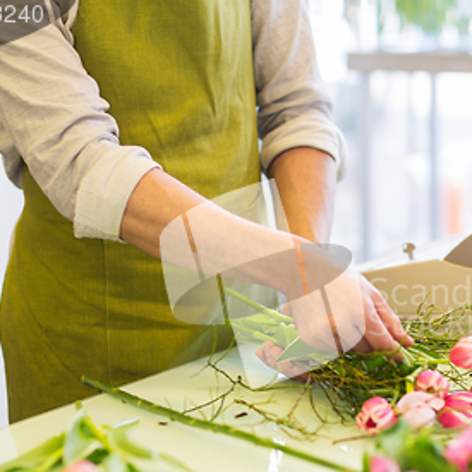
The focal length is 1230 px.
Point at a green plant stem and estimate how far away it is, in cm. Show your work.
Pixel: (206, 424)
Edge pixels: (83, 380), (350, 469)
Size in the image = √((350 − 83)² + (469 − 380)²) = 281 px
Actual size ≈ 34.8 cm
Depth = focal length × actual size ÷ size in the image = 1230 × 34.8 ÷ 281 = 152.3 cm
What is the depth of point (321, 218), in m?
1.87
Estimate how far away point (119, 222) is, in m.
1.58
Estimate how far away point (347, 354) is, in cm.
151.1
